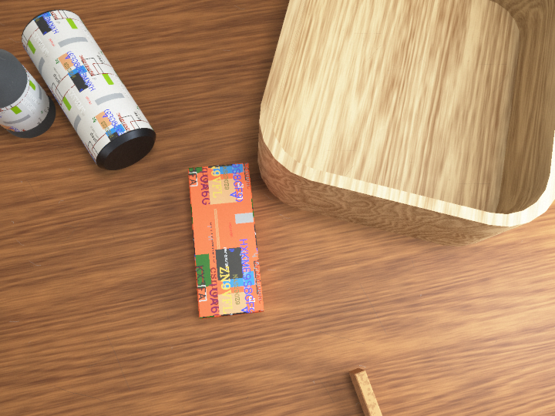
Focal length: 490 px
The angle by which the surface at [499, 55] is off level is 0 deg.
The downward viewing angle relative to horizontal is 76 deg.
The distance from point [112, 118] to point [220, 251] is 0.13 meters.
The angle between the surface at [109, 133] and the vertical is 80 deg.
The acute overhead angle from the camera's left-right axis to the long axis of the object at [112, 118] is 56 deg.
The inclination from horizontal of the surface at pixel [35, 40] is 34 deg.
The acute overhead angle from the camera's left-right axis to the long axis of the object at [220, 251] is 83 deg.
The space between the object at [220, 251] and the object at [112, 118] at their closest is 0.04 meters.
